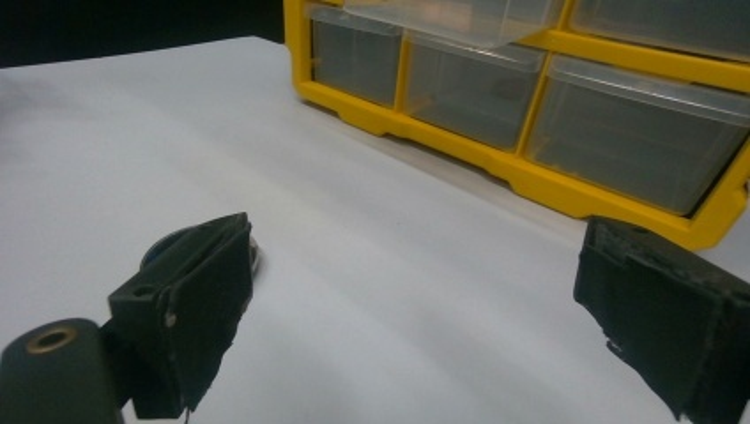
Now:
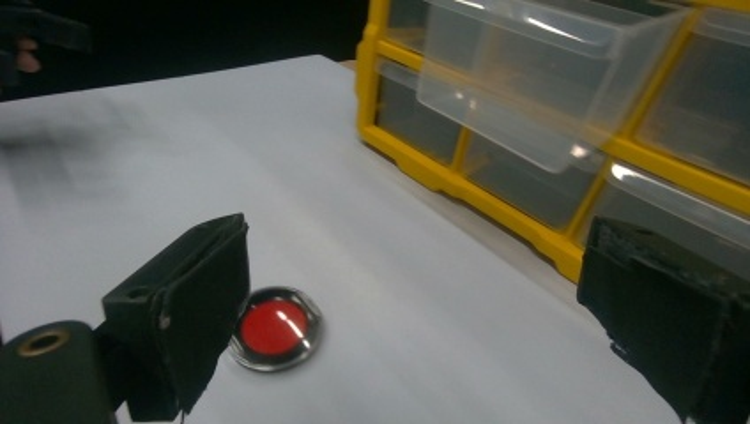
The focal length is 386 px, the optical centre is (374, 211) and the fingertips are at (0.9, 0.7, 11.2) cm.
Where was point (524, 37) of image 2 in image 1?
out of view
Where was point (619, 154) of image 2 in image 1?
[557, 48]
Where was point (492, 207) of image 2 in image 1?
[440, 139]
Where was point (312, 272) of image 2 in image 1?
[263, 219]
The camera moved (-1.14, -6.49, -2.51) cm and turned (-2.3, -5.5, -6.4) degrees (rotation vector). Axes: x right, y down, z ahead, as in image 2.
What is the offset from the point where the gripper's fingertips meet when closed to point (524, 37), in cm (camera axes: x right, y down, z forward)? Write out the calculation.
Same point in image 1: out of view, so can't triangulate
Estimated depth ≈ 21.1 cm
Right of the camera = (x - centre x) · depth / focal length = (524 - 374) · 21.1 / 386 = 8.2 cm
Down from the camera = (y - centre y) · depth / focal length = (37 - 211) · 21.1 / 386 = -9.5 cm
Offset = (right, down, depth) - fingertips = (8.2, -9.5, 21.1) - (0.9, 0.7, 11.2) = (7.3, -10.2, 9.9) cm
Would the fingertips close on that exact spot? no
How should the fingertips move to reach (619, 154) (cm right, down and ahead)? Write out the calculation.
Same point in image 1: (557, 48)
Lens distortion: small
Without the rotation = (557, 48) rotated by (2.3, 5.5, 6.4) degrees = (628, 45)
Parallax in y = 45 - 154 = -109 px
Pixels from centre = 45 - 211 = -166 px
Depth = (focal length · move down - pixels from centre · move ahead) / parallax = (386 · (-6.49) - (-166) · (-2.51)) / (-109) = (-2505.14 - 416.66) / (-109) = -2921.8 / (-109) = 26.8 cm
Right of the camera ≈ 17.2 cm
Down from the camera ≈ -4.0 cm
Offset = (right, down, depth) - fingertips = (17.2, -4.0, 26.8) - (0.9, 0.7, 11.2) = (16.3, -4.7, 15.6) cm
Would the fingertips close on that exact spot? no
